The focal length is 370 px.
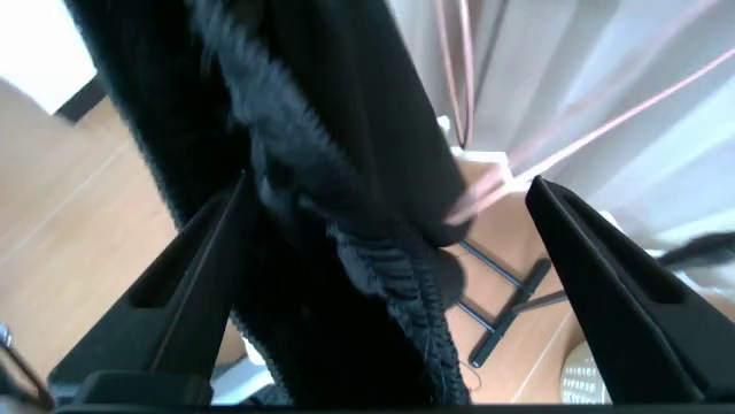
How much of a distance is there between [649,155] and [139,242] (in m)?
1.576

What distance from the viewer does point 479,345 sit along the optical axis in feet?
3.686

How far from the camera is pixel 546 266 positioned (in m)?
1.158

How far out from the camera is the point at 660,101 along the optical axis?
739 millimetres

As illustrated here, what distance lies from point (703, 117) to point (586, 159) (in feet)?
1.099

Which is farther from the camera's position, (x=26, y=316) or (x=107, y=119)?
(x=107, y=119)

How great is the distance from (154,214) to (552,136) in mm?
1367

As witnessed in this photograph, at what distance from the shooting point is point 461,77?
103.6 centimetres

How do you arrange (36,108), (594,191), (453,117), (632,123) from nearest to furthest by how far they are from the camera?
(632,123)
(594,191)
(453,117)
(36,108)

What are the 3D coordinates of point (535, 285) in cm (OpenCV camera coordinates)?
(52.3, 24.1, 113.9)

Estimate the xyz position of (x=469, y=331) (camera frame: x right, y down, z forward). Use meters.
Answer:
(0.320, 0.382, 1.144)

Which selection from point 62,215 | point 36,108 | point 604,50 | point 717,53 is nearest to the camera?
point 717,53

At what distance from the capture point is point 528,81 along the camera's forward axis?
937 millimetres

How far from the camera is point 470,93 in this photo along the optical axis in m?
1.023

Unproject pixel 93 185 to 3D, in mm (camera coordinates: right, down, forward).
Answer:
(-1062, -83, 1454)

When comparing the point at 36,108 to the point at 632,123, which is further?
the point at 36,108

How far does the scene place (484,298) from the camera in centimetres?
117.4

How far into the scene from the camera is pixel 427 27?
3.158ft

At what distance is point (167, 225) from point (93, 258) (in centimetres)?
28.6

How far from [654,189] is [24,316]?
2.021m

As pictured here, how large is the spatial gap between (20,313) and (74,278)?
199mm

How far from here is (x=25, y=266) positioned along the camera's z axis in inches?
53.26

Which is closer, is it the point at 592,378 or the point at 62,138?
the point at 592,378
